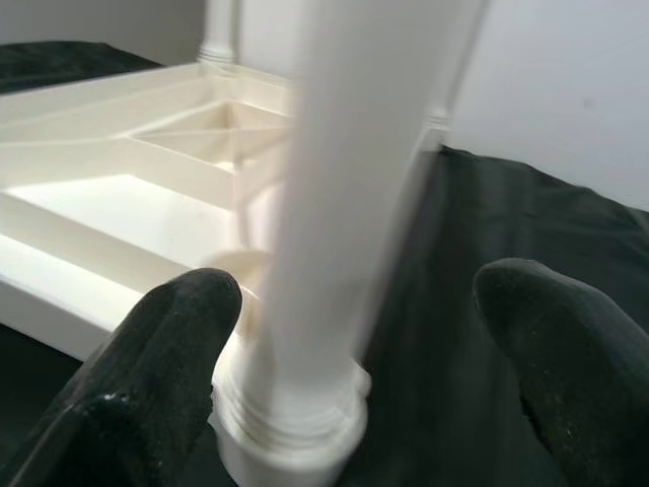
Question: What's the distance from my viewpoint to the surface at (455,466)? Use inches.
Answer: Roughly 6.3in

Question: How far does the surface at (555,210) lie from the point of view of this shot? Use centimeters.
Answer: Roughly 44.0cm

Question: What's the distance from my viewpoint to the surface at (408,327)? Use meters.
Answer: Roughly 0.226m

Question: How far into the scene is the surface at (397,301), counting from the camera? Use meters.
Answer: Roughly 0.244m

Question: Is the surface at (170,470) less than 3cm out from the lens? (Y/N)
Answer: N

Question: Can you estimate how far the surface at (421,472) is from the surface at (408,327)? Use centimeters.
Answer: Roughly 8.3cm

